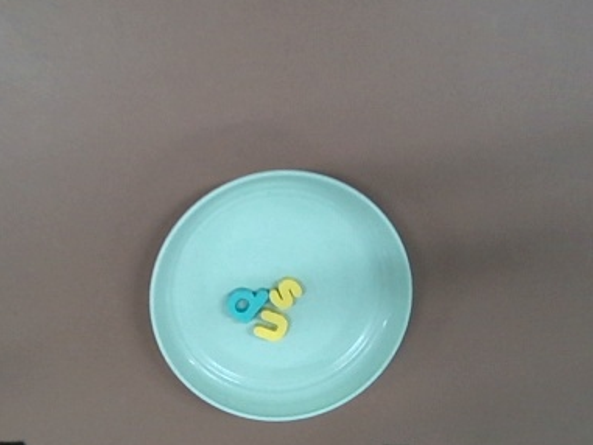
the surface at <506, 192> camera distance:
49 centimetres
the surface at <168, 246> camera distance:
43 centimetres
the surface at <78, 237> range from camera:
45 centimetres
the green plate at <285, 223> distance from viewpoint:
46 centimetres
camera range to the surface at <410, 156>:
47 centimetres
direct distance the green plate at <285, 223>–the surface at <506, 192>:
18 centimetres
